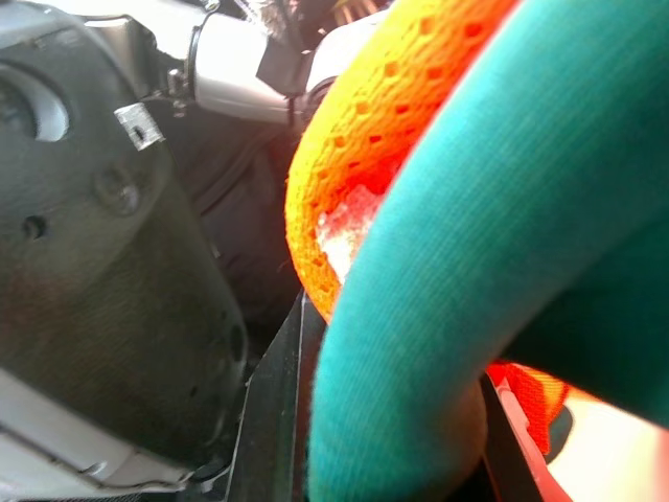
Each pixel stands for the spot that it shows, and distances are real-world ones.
direct distance point (557, 370)–point (129, 106): 22.8 cm
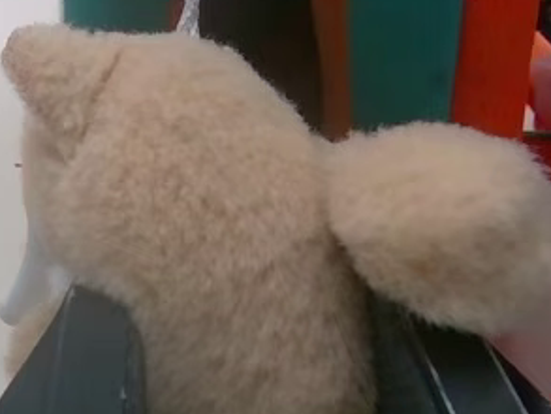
direct distance the beige plush cat charm @ (247, 326)–point (450, 224): 2.2 cm
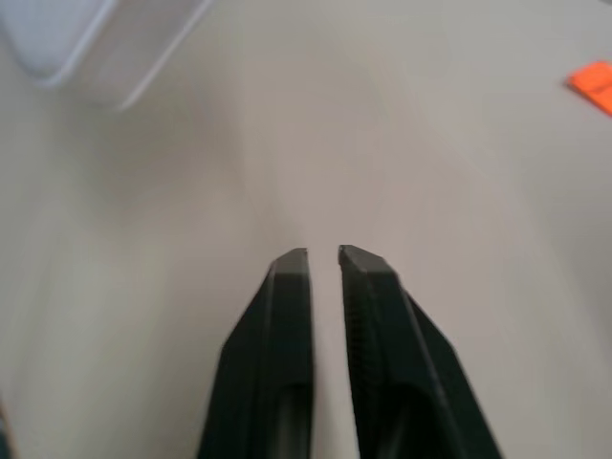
direct distance point (465, 385)–point (296, 310): 3.0 cm
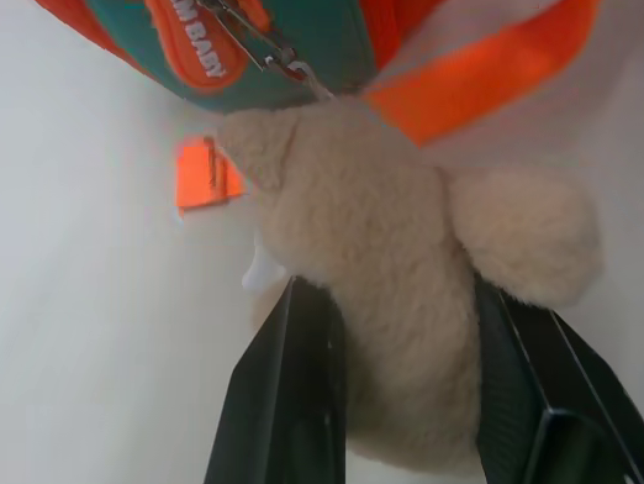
direct distance point (336, 462)–the beige plush charm @ (391, 289): 2.6 cm
